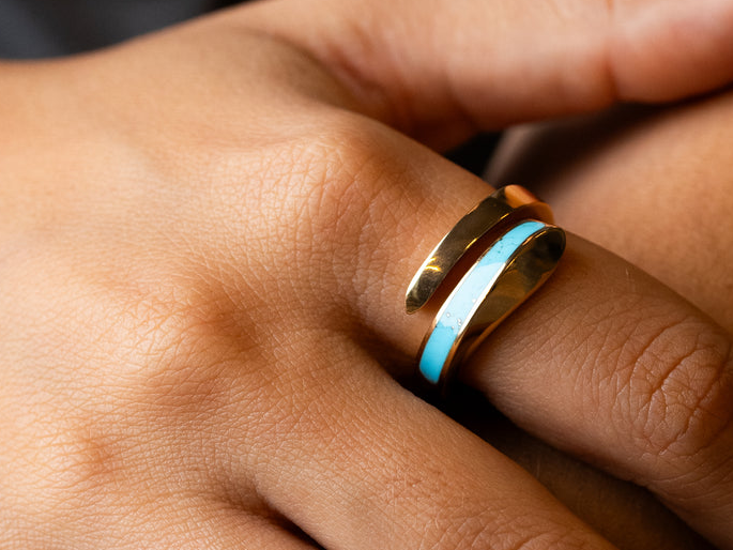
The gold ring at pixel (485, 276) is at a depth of 139 mm.
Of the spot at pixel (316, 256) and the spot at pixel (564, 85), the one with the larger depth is the spot at pixel (564, 85).
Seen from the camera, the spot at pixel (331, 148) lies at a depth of 146 mm.
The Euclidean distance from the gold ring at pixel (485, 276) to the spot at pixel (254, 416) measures 25 mm.
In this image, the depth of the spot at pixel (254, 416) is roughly 141 mm.
